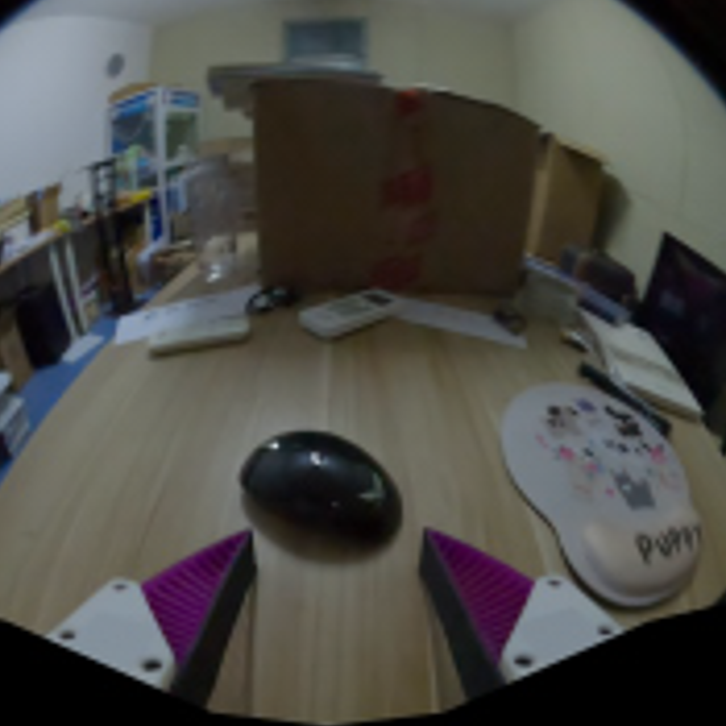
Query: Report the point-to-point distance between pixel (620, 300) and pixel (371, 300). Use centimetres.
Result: About 178.7 cm.
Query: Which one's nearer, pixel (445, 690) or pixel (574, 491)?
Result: Pixel (445, 690).
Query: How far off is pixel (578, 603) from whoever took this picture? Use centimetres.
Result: About 7.4 cm.
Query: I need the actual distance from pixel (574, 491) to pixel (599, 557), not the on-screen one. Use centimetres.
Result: About 6.3 cm.
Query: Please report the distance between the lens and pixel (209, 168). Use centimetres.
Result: About 47.5 cm.
